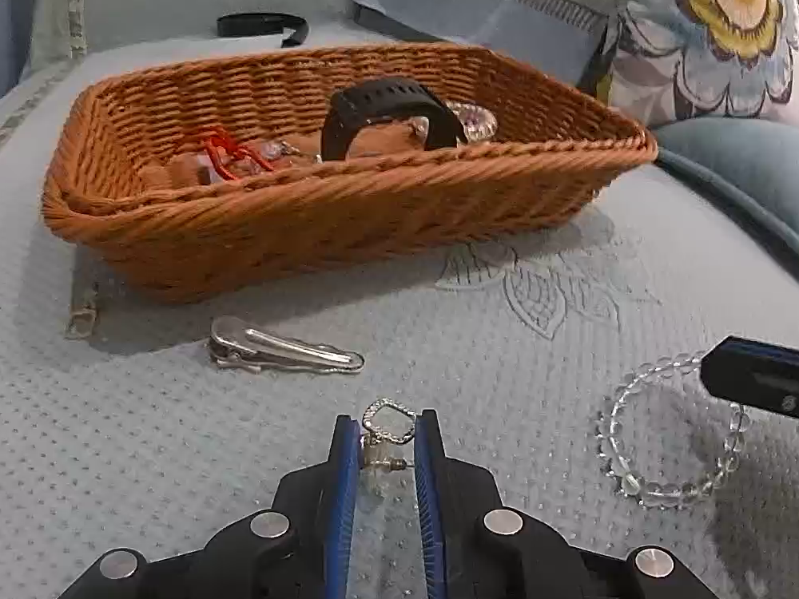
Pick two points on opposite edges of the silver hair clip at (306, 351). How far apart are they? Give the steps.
True size ≈ 5.6 cm
Edges: (208, 339), (364, 359)
Apparent size = √((364 − 208)² + (359 − 339)²) = 157 px
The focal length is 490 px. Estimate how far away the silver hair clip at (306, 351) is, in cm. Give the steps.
Distance from the camera = focal length × true size / apparent size = 490 × 5.6 / 157 = 17.5 cm
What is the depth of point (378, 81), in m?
0.189
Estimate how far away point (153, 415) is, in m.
0.150
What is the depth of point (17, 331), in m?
0.171
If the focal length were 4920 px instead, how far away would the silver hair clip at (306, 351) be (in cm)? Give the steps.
Distance from the camera = focal length × true size / apparent size = 4920 × 5.6 / 157 = 175.5 cm
